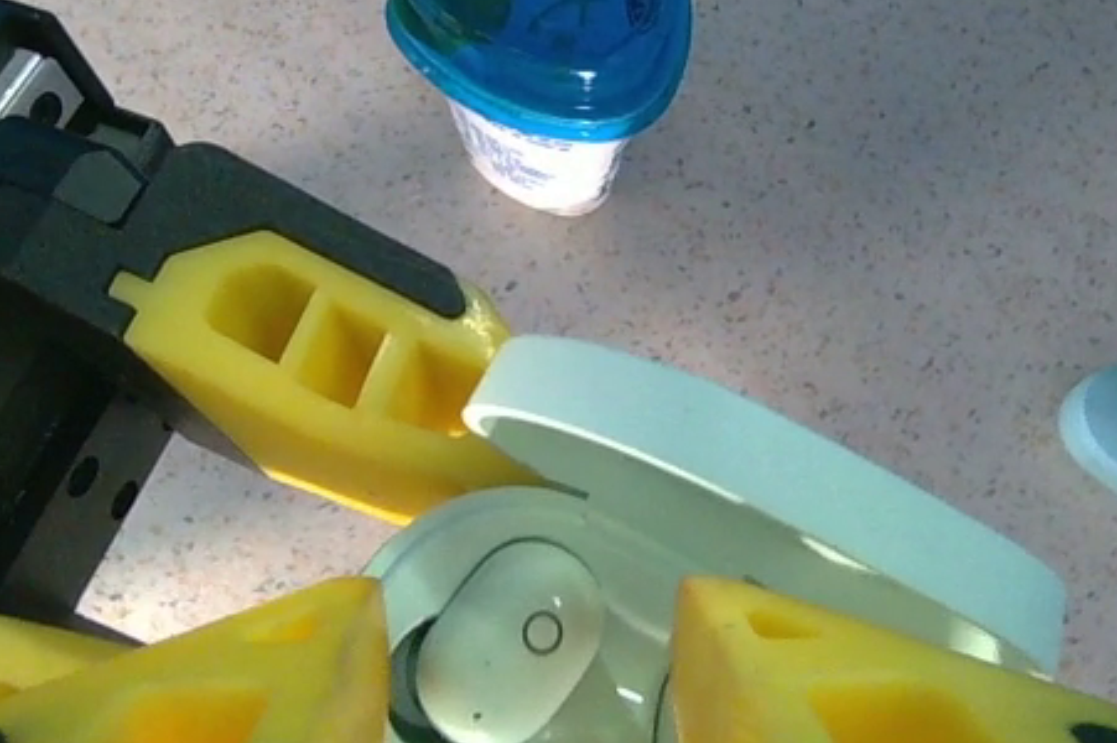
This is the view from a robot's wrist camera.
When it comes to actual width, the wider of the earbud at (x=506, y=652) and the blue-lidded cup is the blue-lidded cup.
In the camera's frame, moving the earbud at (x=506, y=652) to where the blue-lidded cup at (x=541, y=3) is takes 0.009 metres right, 0.124 metres up and 0.209 metres forward.
